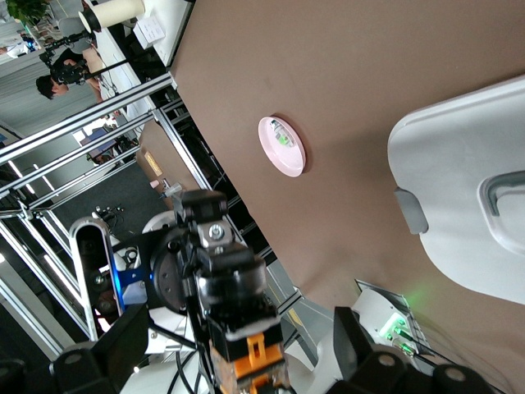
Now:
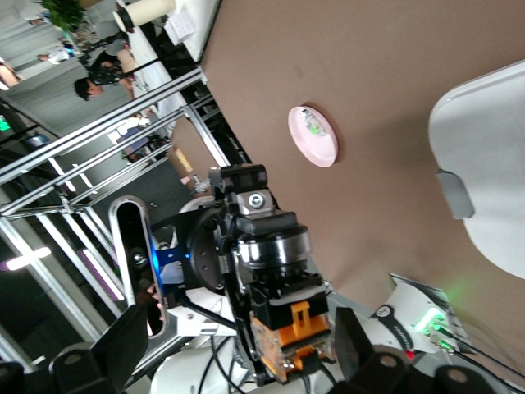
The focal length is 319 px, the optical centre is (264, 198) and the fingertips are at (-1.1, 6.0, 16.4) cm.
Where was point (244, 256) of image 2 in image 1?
[202, 289]
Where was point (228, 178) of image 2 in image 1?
[189, 208]
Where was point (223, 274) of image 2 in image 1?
[186, 297]
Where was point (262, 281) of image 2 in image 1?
[220, 314]
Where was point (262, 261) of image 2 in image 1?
[219, 295]
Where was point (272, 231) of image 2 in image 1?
[229, 267]
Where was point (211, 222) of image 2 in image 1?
[174, 243]
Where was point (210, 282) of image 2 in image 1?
[173, 304]
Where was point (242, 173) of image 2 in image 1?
[203, 203]
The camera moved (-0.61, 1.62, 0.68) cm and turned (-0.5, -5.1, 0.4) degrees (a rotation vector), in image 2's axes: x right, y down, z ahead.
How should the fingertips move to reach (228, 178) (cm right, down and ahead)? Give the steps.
In image 1: (189, 208)
Lens distortion: small
With the camera's turn undone = (189, 208) rotated by (0.5, 5.1, -0.4) degrees = (219, 205)
Parallax in y = 205 - 178 = 27 px
Pixels from centre = 205 - 198 = 7 px
Depth = (focal length * move down - pixels from centre * move ahead) / parallax = (319 * 1.62 - 7 * 0.68) / 27 = (516.78 - 4.76) / 27 = 512.02 / 27 = 19.0 cm
Right of the camera = (x - centre x) * depth / focal length = (228 - 264) * 19.0 / 319 = -2.1 cm
Down from the camera = (y - centre y) * depth / focal length = (178 - 198) * 19.0 / 319 = -1.2 cm
From the fingertips = (right, down, depth) - fingertips = (-2.1, -1.2, 19.0) - (-1.1, 6.0, 16.4) = (-1.0, -7.2, 2.6) cm
Between the fingers? no
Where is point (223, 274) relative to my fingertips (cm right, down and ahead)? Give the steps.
In image 1: (186, 297)
Lens distortion: small
With the camera's turn undone = (186, 297) rotated by (0.5, 5.1, -0.4) degrees = (216, 293)
Parallax in y = 293 - 274 = 19 px
Pixels from centre = 293 - 198 = 95 px
Depth = (focal length * move down - pixels from centre * move ahead) / parallax = (319 * 1.62 - 95 * 0.68) / 19 = (516.78 - 64.6) / 19 = 452.18 / 19 = 23.8 cm
Right of the camera = (x - centre x) * depth / focal length = (223 - 264) * 23.8 / 319 = -3.1 cm
Down from the camera = (y - centre y) * depth / focal length = (274 - 198) * 23.8 / 319 = 5.7 cm
From the fingertips = (right, down, depth) - fingertips = (-3.1, 5.7, 23.8) - (-1.1, 6.0, 16.4) = (-2.0, -0.3, 7.4) cm
Between the fingers? no
